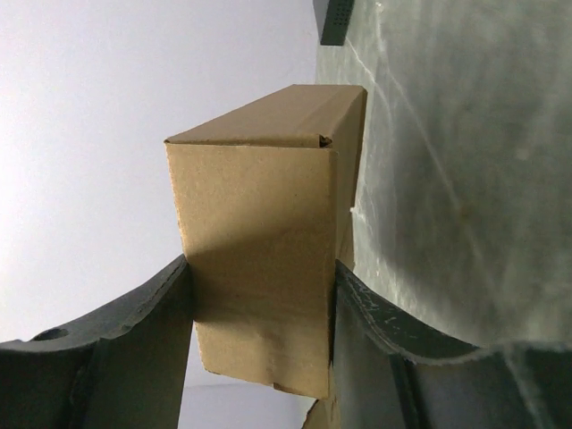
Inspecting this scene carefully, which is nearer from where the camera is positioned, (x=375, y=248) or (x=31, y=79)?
(x=375, y=248)

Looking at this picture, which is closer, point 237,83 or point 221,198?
point 221,198

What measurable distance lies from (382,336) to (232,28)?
532 mm

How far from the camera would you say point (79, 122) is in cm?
55.3

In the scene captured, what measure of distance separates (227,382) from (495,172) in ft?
2.777

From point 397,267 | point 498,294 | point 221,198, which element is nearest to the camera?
point 221,198

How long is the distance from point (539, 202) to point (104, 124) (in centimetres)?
56.5

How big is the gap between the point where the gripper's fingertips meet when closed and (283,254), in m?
0.032

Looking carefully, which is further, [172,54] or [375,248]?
[172,54]

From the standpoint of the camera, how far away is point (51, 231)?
0.630 m

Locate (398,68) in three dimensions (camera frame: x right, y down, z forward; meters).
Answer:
(0.079, -0.103, 0.274)

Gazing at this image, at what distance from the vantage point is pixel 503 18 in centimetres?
16.3

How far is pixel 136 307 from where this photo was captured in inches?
3.58

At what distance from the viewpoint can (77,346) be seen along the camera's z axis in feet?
0.203

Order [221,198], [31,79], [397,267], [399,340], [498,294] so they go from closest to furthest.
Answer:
[399,340] → [221,198] → [498,294] → [397,267] → [31,79]

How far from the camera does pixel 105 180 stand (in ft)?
1.973

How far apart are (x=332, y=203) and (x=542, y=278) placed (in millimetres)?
92

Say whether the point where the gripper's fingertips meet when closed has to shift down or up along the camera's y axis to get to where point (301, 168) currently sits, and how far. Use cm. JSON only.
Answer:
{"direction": "up", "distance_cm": 3.1}

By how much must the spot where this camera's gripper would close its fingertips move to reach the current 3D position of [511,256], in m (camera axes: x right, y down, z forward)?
(0.102, -0.001, 0.010)

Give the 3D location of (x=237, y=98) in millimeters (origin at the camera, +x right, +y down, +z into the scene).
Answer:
(-72, -171, 569)

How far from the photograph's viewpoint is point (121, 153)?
0.584 meters

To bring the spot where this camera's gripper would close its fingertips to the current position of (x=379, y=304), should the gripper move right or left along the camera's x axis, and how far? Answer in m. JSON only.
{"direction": "right", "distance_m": 0.032}

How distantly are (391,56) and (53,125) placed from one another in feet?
1.615

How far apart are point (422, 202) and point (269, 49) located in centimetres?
39.3

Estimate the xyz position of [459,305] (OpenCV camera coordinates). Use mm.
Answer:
(88, 46, 196)

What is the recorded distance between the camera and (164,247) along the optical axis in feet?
2.215

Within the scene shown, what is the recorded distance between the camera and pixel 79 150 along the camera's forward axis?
57.2 centimetres
